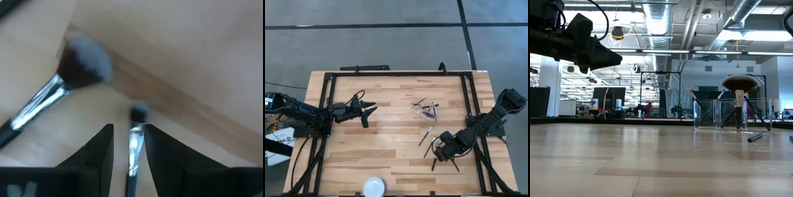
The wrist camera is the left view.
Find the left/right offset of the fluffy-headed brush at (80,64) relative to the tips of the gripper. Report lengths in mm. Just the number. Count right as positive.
-30

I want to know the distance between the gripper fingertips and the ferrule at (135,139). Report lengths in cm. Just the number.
1.9

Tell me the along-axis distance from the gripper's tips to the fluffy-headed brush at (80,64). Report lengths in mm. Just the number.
12

